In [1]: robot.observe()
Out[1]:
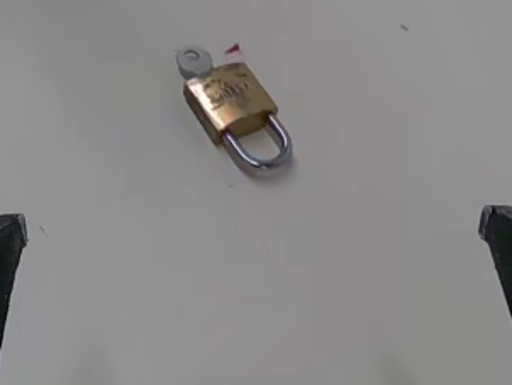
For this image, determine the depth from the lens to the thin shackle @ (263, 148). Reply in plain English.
The thin shackle @ (263, 148) appears at a camera distance of 22 cm.
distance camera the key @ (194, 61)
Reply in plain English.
The camera sees the key @ (194, 61) at a depth of 23 cm.
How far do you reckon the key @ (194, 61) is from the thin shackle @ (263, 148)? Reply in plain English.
As the crow flies, the key @ (194, 61) to the thin shackle @ (263, 148) is 4 cm.
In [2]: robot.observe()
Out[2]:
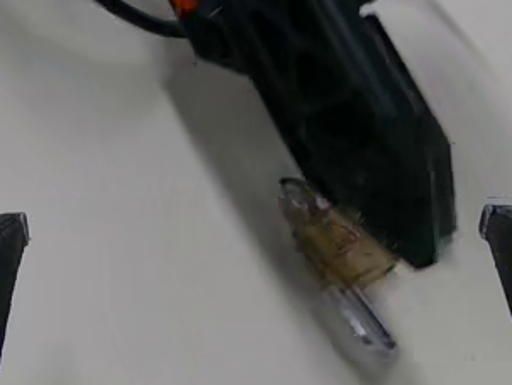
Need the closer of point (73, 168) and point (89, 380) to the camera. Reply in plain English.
Of point (73, 168) and point (89, 380), nearest the camera position is point (89, 380).
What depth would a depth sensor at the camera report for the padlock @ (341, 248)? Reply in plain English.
Along the camera's viewing axis, the padlock @ (341, 248) is 20 cm out.
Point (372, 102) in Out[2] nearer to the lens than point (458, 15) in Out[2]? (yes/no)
Yes
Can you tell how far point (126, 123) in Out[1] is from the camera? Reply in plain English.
The estimated depth of point (126, 123) in Out[1] from the camera is 22 cm.
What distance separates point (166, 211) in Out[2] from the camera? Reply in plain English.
Along the camera's viewing axis, point (166, 211) in Out[2] is 20 cm out.
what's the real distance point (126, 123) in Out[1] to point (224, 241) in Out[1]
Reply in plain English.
Point (224, 241) in Out[1] lies at a distance from point (126, 123) in Out[1] of about 5 cm.
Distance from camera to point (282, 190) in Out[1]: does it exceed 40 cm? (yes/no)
No
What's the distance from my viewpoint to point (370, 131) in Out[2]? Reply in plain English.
The distance between the lens and point (370, 131) in Out[2] is 14 cm.
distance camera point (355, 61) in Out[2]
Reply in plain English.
Along the camera's viewing axis, point (355, 61) in Out[2] is 14 cm out.
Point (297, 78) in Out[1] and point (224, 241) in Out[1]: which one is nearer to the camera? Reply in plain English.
Of point (297, 78) in Out[1] and point (224, 241) in Out[1], the shallower in depth is point (224, 241) in Out[1].
